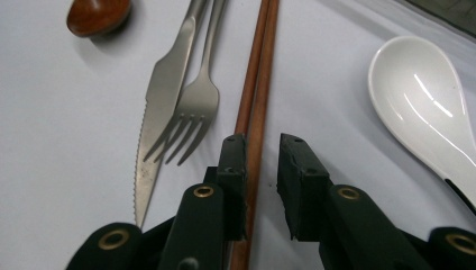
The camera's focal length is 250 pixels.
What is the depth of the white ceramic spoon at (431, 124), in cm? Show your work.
True span ≈ 3.7 cm
Edge pixels: (398, 141), (466, 107)
Span in the image = √((466 − 398)² + (141 − 107)²) = 76 px
Distance from the camera = focal length × true span ÷ span in the image = 250 × 3.7 ÷ 76 = 12.2 cm
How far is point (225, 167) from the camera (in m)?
0.074
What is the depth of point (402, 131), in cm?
11.3
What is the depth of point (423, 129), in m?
0.114
